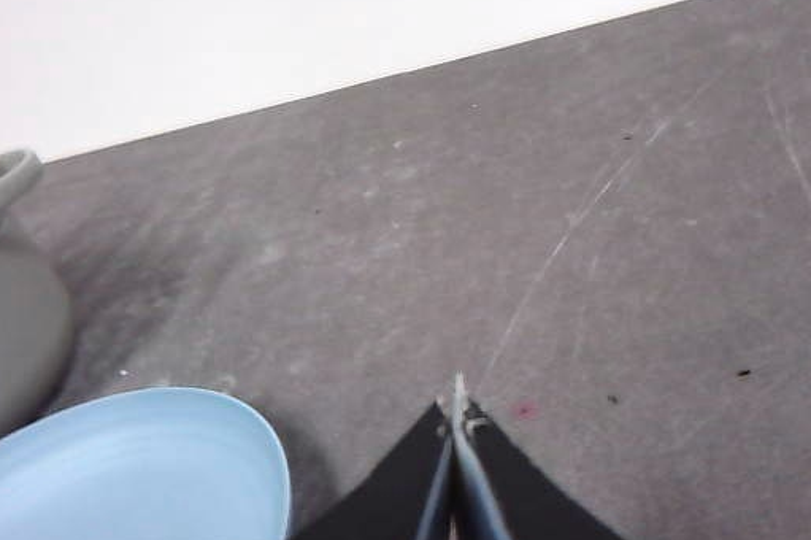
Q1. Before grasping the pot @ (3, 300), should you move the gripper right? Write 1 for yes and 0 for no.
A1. 0

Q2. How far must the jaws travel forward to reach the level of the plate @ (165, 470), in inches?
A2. 6.0

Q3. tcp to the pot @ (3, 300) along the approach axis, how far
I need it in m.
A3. 0.211

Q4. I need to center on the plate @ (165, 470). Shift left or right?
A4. left

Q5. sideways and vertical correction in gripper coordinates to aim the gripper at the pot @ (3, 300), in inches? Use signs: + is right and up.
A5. (-8.7, -2.6)

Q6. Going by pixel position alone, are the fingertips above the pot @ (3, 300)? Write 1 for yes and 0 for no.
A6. 0

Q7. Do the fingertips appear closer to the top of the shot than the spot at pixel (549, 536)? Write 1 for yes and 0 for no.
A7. 1

